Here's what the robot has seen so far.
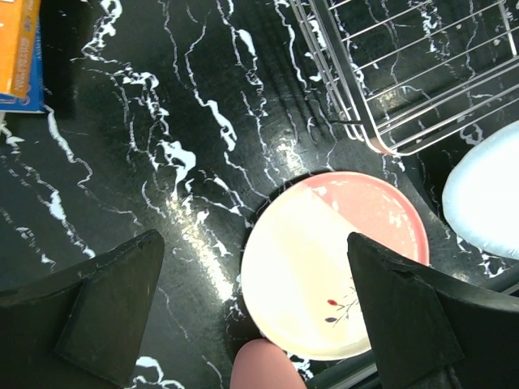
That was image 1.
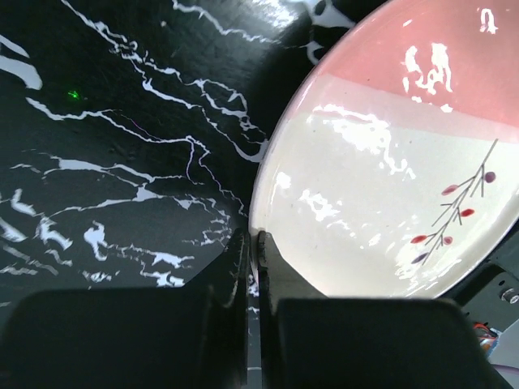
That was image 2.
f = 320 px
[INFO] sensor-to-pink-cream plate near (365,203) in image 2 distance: 7 inches.
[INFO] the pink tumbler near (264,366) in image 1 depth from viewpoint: 11 inches.
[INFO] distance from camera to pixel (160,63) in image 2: 5 inches.
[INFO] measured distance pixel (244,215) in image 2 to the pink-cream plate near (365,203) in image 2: 3 inches.
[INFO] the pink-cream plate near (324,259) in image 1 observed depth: 13 inches.
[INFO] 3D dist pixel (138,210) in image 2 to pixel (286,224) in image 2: 3 inches.
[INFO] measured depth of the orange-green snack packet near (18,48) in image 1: 9 inches.
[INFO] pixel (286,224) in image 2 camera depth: 7 inches.
